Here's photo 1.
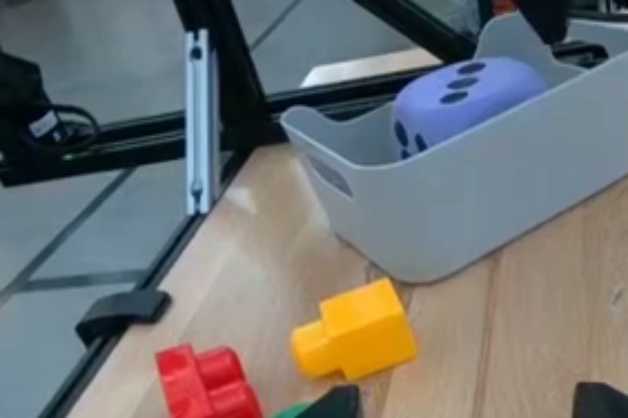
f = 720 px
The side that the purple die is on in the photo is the right.
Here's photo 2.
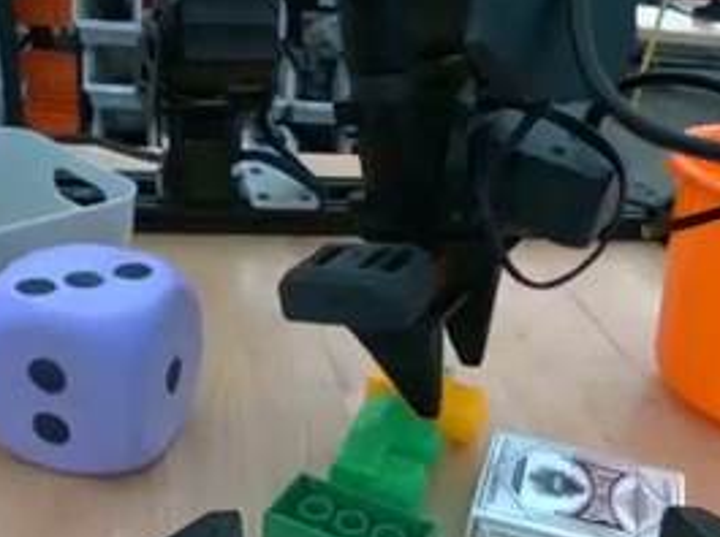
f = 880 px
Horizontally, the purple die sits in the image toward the left.
